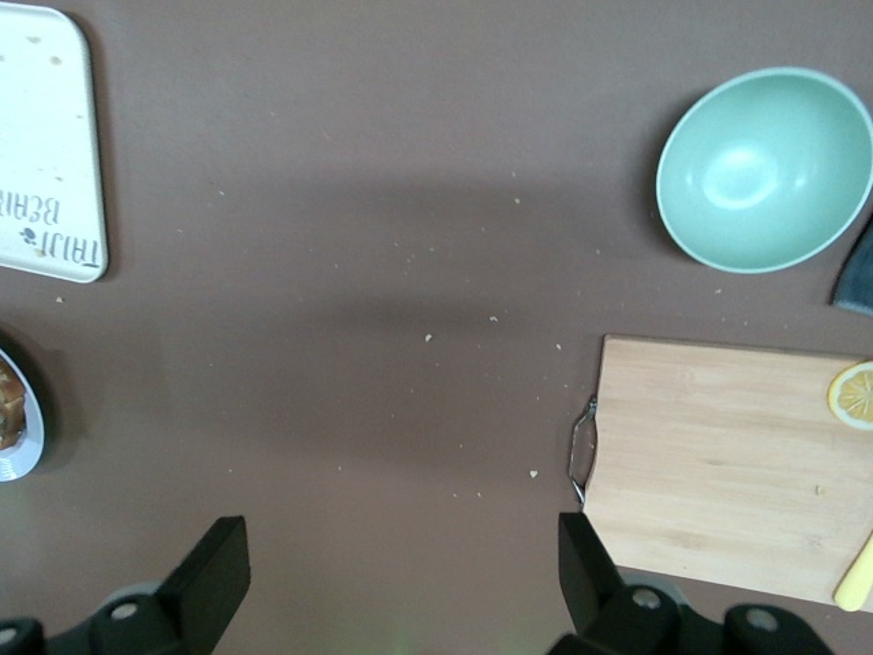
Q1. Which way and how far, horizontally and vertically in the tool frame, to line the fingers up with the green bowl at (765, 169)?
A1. 257 mm right, 152 mm up

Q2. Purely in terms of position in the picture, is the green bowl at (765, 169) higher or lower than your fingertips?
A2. Higher

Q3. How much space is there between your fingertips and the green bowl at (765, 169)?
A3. About 385 mm

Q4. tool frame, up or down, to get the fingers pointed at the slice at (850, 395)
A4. Down

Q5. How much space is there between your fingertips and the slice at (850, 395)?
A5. About 429 mm

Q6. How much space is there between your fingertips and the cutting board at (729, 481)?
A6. About 416 mm

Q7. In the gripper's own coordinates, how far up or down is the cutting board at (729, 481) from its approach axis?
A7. 111 mm down

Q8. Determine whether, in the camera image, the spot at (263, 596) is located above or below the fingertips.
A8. Below

